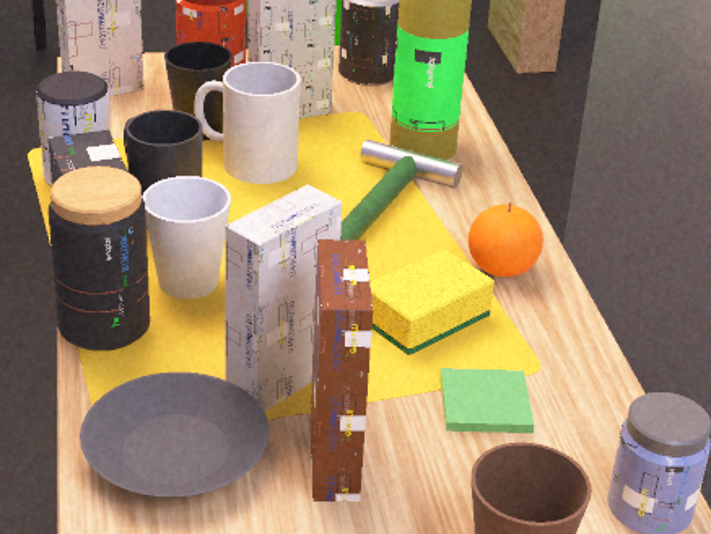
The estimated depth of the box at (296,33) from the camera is 5 ft.
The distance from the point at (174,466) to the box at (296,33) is 2 ft.
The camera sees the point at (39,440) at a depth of 7 ft.
